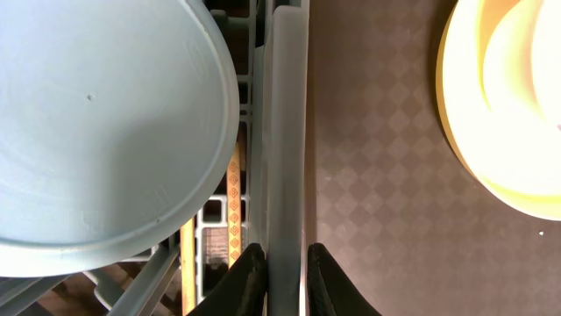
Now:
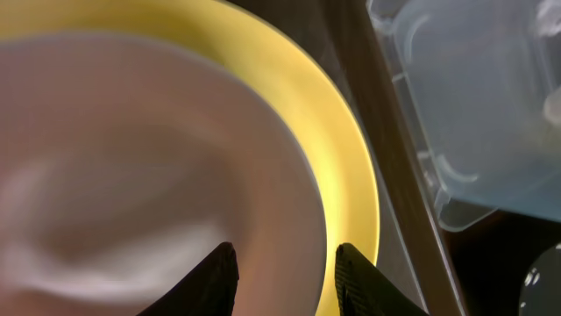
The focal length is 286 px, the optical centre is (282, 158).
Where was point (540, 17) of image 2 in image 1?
out of view
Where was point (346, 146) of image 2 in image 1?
out of view
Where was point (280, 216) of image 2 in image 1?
out of view
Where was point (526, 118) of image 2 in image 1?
out of view
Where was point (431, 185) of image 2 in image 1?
out of view
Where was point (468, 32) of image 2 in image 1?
out of view
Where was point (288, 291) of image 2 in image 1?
out of view
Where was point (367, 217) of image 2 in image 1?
out of view
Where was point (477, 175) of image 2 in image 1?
out of view
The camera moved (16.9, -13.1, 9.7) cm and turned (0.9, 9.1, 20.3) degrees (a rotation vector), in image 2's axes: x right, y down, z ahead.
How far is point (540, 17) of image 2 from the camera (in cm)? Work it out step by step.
Same point in image 1: out of view, so can't triangulate
Estimated depth ~ 17.2 cm
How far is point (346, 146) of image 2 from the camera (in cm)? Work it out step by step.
Same point in image 1: out of view, so can't triangulate
Estimated depth ~ 12.6 cm
